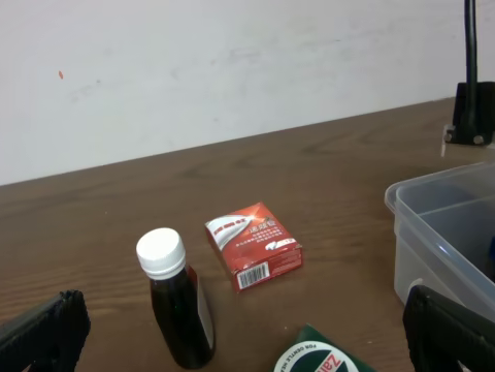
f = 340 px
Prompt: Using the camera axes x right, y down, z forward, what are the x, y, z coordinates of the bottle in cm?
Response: [-3.8, 9.2, 23.4]

